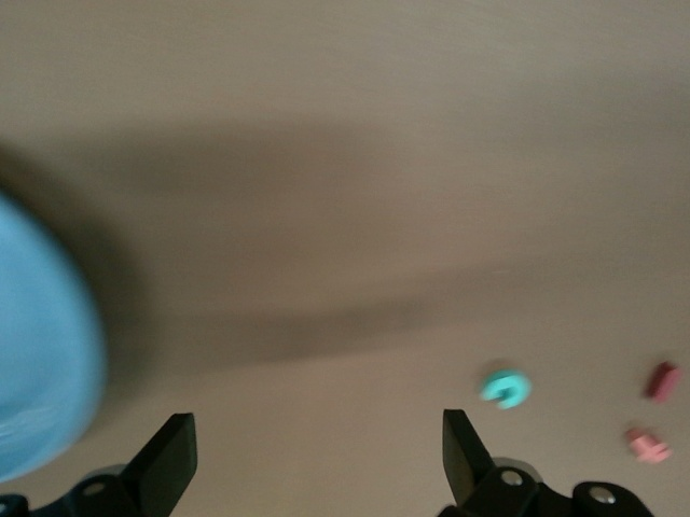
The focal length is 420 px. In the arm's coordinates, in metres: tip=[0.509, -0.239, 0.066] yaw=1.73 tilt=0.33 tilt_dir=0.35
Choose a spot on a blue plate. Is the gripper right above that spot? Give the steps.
Blue plate: pixel (51, 331)
Where the gripper would land: (320, 315)
Error right in the picture: about -0.141 m
Error up in the picture: about 0.006 m (measured parallel to the ground, though from here the point appears below the landing spot)
Picture right, in the arm's axes = (cos(yaw), sin(yaw)) = (cos(1.73), sin(1.73)) = (-0.159, 0.987)
Picture up, in the arm's axes = (-sin(yaw), cos(yaw)) = (-0.987, -0.159)
Move = error right * picture right + error up * picture up = -0.141 * (-0.159, 0.987) + 0.006 * (-0.987, -0.159) = (0.016, -0.140) m
New position = tip + move = (0.509, -0.239) + (0.016, -0.140) = (0.525, -0.379) m
Distance to move = sqrt(0.016^2 + (-0.140)^2) = 0.141 m
Lined up (within 0.02 m)? 0.141 >= 0.02, so no
